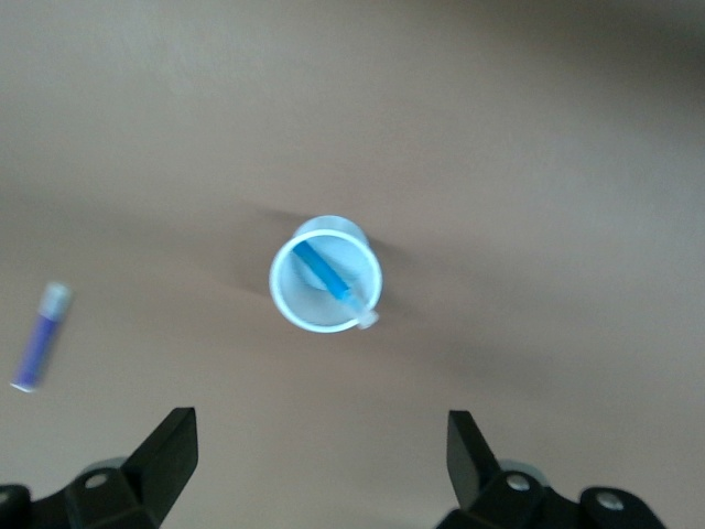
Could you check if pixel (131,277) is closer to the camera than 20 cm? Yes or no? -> No.
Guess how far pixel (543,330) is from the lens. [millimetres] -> Around 481 mm.
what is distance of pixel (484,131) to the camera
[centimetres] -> Approximately 42.1 cm.
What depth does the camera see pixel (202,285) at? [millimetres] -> That's 452 mm.
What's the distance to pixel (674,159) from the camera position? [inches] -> Depth: 17.1 in.
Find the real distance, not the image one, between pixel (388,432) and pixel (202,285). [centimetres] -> Around 27.5 cm, point to point.
